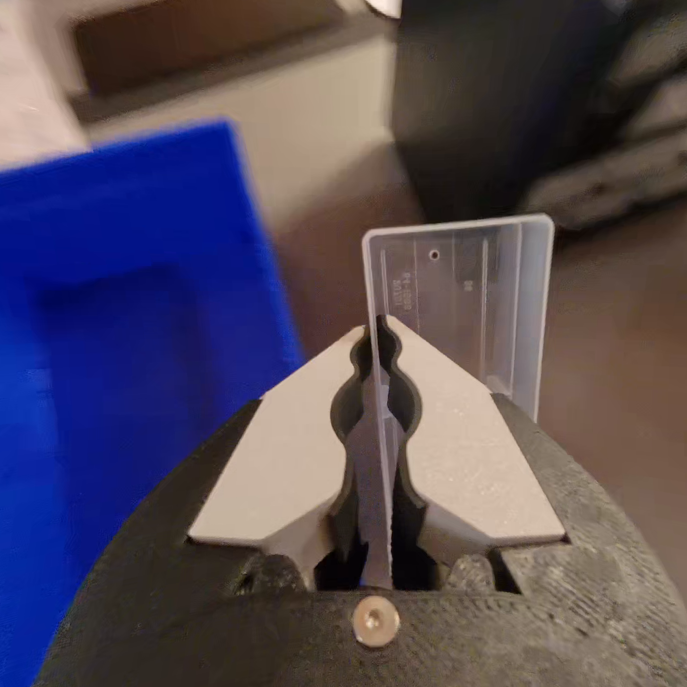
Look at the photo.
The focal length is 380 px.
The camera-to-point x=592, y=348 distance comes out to 290 millimetres.
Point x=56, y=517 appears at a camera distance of 268 millimetres.
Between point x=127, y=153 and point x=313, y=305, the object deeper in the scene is point x=313, y=305.
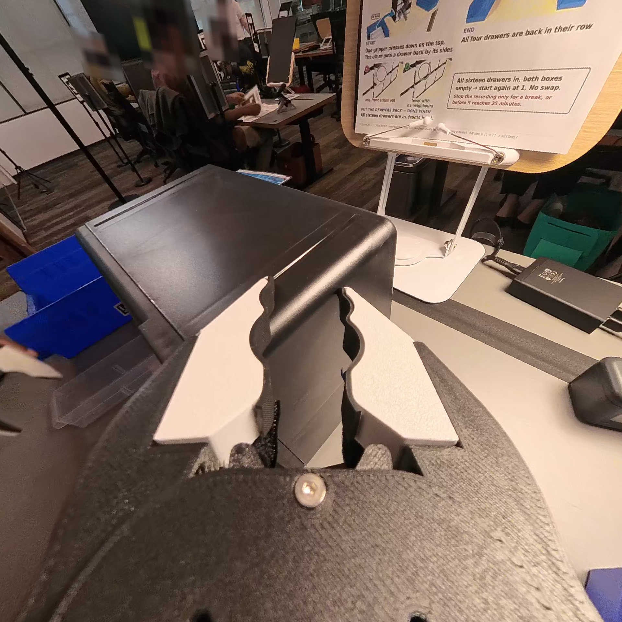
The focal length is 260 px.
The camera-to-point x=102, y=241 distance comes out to 228 millimetres.
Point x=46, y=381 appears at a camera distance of 423 millimetres.
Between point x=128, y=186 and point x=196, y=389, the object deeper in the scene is point x=128, y=186.
